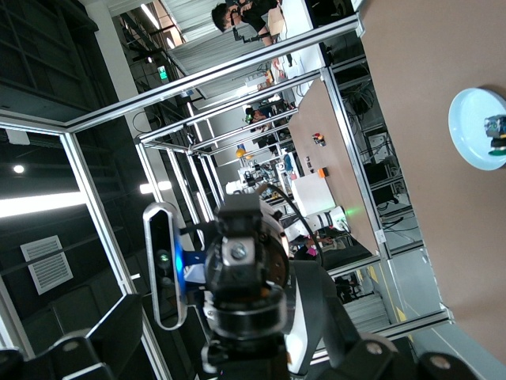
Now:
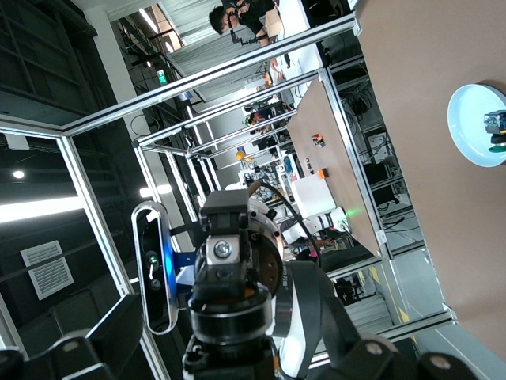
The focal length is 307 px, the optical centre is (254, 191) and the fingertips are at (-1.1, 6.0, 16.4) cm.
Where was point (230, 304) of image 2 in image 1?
[248, 303]
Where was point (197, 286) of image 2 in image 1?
[217, 286]
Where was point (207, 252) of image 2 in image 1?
[224, 253]
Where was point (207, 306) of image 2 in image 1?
[227, 304]
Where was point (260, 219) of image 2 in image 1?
[266, 220]
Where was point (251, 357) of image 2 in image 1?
[267, 351]
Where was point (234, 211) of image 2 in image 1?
[248, 215]
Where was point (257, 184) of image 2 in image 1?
[264, 185]
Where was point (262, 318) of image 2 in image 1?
[277, 316]
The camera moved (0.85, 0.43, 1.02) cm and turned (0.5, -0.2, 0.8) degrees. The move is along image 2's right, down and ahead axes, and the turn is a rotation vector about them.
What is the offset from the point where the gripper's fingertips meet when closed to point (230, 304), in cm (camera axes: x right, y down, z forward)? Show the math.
In image 1: (248, 303)
Lens distortion: small, but there's too little parallax to triangulate reliably
Depth ~ 14.5 cm
Right of the camera = (x - centre x) * depth / focal length = (230 - 254) * 14.5 / 307 = -1.1 cm
Down from the camera = (y - centre y) * depth / focal length = (304 - 191) * 14.5 / 307 = 5.3 cm
Offset = (right, down, depth) - fingertips = (-1.1, 5.3, 14.5) - (-1.1, 6.0, 16.4) = (0.0, -0.7, -1.9) cm
Is that point where the fingertips would close? yes
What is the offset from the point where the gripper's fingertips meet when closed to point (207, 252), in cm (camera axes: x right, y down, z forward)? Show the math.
In image 1: (224, 253)
Lens distortion: small
Without the rotation = (224, 253) rotated by (-0.5, 0.2, -0.8) degrees = (226, 256)
Parallax in x = 226 - 207 = 19 px
Pixels from centre = 226 - 254 = -28 px
Depth = (focal length * move right - pixels from centre * move ahead) / parallax = (307 * 0.85 - (-28) * 1.02) / 19 = (260.95 - (-28.56)) / 19 = 289.51 / 19 = 15.2 cm
Right of the camera = (x - centre x) * depth / focal length = (207 - 254) * 15.2 / 307 = -2.3 cm
Down from the camera = (y - centre y) * depth / focal length = (252 - 191) * 15.2 / 307 = 3.0 cm
Offset = (right, down, depth) - fingertips = (-2.3, 3.0, 15.2) - (-1.1, 6.0, 16.4) = (-1.2, -3.0, -1.2) cm
Is that point where the fingertips would close? no
